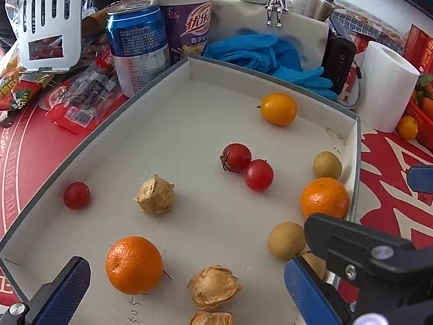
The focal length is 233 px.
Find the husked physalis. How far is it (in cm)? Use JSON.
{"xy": [154, 194], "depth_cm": 15.4}
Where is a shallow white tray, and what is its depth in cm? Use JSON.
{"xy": [272, 83], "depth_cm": 21.7}
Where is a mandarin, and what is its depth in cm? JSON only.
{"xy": [134, 264], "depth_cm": 12.4}
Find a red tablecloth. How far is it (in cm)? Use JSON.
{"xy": [40, 145], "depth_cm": 23.3}
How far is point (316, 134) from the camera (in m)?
0.212
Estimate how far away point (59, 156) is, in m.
0.219
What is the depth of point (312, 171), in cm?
18.8
